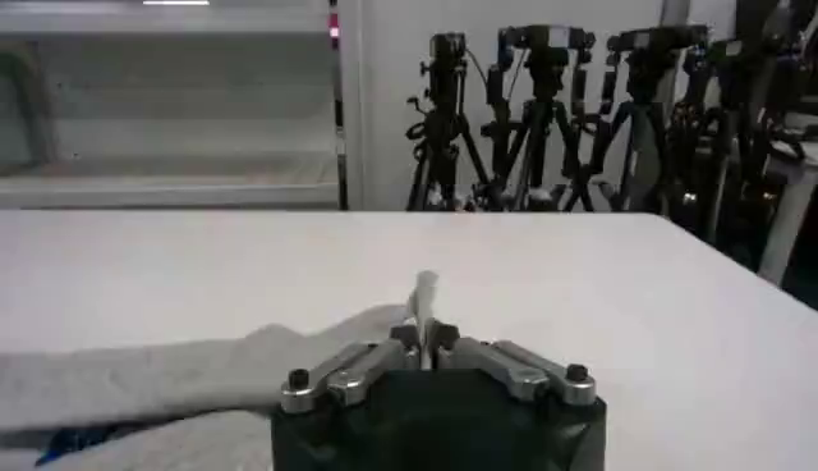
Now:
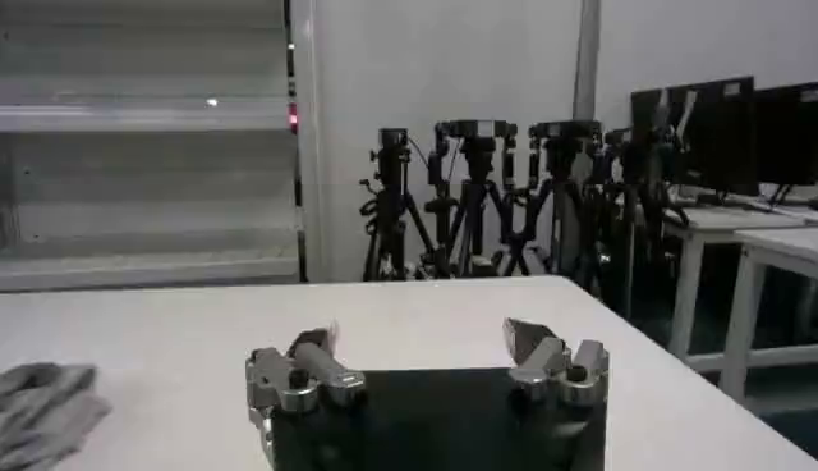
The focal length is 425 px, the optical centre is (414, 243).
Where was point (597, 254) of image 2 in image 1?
[678, 191]
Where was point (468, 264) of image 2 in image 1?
[525, 197]
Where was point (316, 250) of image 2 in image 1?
[357, 175]
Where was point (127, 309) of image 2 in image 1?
[145, 232]
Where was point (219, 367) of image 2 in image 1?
[238, 308]
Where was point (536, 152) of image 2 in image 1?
[612, 70]
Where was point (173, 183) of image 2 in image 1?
[207, 99]
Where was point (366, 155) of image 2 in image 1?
[415, 68]
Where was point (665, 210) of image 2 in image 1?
[773, 142]
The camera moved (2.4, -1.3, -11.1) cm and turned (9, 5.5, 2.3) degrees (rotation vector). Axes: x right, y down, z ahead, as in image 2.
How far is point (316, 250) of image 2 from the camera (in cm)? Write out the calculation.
In image 1: (357, 175)
Lens distortion: small
Without the rotation = (357, 175) rotated by (-9, -5.5, -2.3) degrees = (314, 245)
Parallax in y = 245 - 250 = -5 px, too small to triangulate
Depth ≈ 145.4 cm
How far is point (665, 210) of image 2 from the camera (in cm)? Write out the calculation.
In image 1: (773, 142)
Lens distortion: small
Without the rotation = (773, 142) rotated by (-9, -5.5, -2.3) degrees = (698, 203)
Parallax in x = 698 - 665 = 33 px
Pixels from centre = 698 - 414 = 284 px
Depth = (focal length * move right - pixels from centre * move ahead) / parallax = (425 * 2.4 - 284 * (-11.1)) / 33 = (1020 - (-3152.4)) / 33 = 4172.4 / 33 = 126.4 cm
